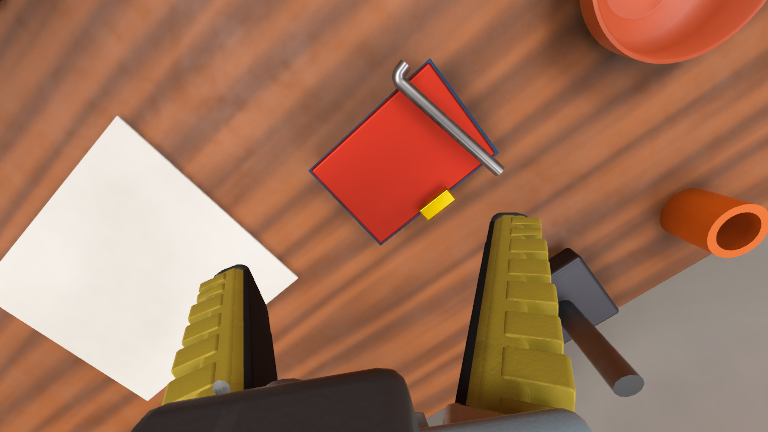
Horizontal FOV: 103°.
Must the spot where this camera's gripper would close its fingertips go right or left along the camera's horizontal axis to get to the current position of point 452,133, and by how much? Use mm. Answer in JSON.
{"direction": "right", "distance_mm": 59}

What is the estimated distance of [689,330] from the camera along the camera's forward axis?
0.456 m

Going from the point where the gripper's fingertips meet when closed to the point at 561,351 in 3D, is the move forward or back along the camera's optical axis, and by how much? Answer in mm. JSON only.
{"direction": "back", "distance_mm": 72}

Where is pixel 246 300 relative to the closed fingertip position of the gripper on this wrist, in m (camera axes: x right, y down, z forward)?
(-0.045, 0.008, -0.028)

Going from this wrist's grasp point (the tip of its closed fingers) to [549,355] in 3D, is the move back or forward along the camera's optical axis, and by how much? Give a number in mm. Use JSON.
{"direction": "back", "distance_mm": 76}

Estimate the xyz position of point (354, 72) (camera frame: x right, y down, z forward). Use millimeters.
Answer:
(-28, -138, 294)

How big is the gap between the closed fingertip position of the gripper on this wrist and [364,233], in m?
0.214

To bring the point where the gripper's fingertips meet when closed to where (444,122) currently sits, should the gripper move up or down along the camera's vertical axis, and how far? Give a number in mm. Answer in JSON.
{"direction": "up", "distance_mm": 95}

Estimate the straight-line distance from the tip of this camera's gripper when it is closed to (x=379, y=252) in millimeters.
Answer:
223

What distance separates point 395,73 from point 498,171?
4.42 inches

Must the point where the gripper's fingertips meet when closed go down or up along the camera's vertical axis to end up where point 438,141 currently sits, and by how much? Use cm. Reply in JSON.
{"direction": "up", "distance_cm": 8.6}

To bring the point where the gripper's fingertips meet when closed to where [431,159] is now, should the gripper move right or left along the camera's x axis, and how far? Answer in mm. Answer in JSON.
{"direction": "right", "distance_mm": 47}

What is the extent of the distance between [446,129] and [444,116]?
0.010 m

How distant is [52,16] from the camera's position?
27.9 centimetres

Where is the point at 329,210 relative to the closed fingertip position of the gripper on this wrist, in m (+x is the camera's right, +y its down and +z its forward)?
(-0.056, -0.029, 0.204)

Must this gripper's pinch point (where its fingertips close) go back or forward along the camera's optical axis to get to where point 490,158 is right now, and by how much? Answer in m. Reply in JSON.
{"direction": "forward", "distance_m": 0.106}

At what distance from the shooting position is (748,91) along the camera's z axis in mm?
299

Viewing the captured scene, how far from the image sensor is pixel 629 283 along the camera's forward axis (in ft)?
1.235

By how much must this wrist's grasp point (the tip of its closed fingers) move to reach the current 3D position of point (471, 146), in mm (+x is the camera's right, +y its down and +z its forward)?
(75, -78, 102)
